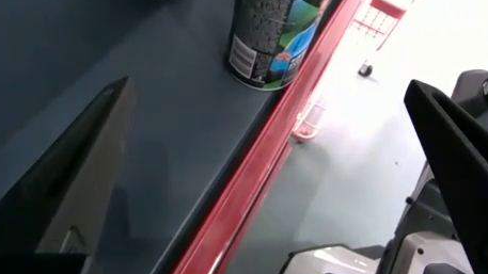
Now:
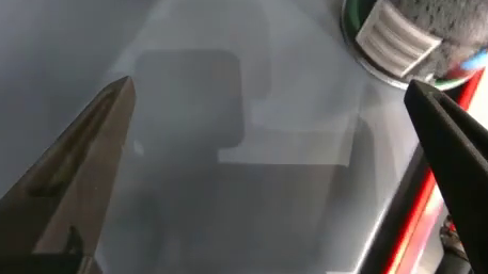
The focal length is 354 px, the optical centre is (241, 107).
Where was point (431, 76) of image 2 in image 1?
[260, 76]
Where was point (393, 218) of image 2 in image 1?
[241, 144]
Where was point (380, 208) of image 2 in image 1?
[235, 138]
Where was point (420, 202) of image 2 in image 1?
[255, 139]
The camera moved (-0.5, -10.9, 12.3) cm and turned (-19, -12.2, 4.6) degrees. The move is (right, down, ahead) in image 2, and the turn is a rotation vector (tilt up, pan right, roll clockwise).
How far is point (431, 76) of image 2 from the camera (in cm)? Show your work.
In image 1: (260, 76)
Lens distortion: small
Corrected for the turn = (260, 76) rotated by (19, 12.2, -4.6) degrees = (336, -60)
Disparity in y = -60 - 76 = -136 px
Pixels from centre = -60 - 107 = -167 px
Depth = (focal length * move down - pixels from centre * move ahead) / disparity = (354 * (-10.9) - (-167) * 12.3) / (-136) = (-3858.6 - (-2054.1)) / (-136) = -1804.5 / (-136) = 13.3 cm
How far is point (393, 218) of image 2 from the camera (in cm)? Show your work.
In image 1: (241, 144)
Lens distortion: small
Corrected for the turn = (241, 144) rotated by (19, 12.2, -4.6) degrees = (317, 21)
Disparity in y = 21 - 218 = -197 px
Pixels from centre = 21 - 107 = -86 px
Depth = (focal length * move down - pixels from centre * move ahead) / disparity = (354 * (-10.9) - (-86) * 12.3) / (-197) = (-3858.6 - (-1057.8)) / (-197) = -2800.8 / (-197) = 14.2 cm
